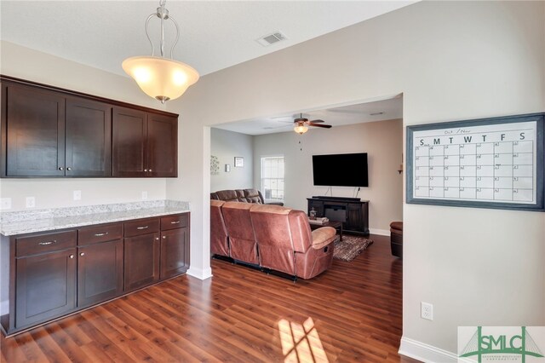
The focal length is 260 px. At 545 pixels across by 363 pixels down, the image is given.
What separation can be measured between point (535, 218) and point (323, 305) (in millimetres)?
2056

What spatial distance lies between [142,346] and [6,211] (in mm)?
2077

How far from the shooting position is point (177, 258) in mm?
3717

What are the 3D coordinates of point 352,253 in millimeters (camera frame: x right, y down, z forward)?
(1479, 1337, 4836)

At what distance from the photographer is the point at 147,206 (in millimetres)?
3967

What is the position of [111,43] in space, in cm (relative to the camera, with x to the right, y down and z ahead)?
(-174, -149, 280)

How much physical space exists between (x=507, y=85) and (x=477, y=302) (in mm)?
1548

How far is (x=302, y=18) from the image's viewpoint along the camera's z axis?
7.79 feet

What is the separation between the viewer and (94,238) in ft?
9.40

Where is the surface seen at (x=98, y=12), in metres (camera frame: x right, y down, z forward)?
(-1.53, -1.49, 2.29)

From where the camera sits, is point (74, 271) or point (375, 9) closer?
point (375, 9)

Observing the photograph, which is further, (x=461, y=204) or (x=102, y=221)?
(x=102, y=221)

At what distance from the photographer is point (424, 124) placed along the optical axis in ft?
6.77

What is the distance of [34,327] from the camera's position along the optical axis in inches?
97.0

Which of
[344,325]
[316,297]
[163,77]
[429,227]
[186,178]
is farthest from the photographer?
[186,178]

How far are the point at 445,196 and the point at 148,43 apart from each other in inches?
128

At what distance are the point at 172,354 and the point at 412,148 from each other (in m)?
2.58

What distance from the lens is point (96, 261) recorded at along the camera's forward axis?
2.88 metres

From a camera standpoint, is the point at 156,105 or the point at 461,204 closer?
the point at 461,204

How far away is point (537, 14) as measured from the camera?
1.68 metres

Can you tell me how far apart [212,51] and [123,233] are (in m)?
2.38

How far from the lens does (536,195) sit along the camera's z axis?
5.55 feet

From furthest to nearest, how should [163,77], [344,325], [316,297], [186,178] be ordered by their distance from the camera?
1. [186,178]
2. [316,297]
3. [344,325]
4. [163,77]
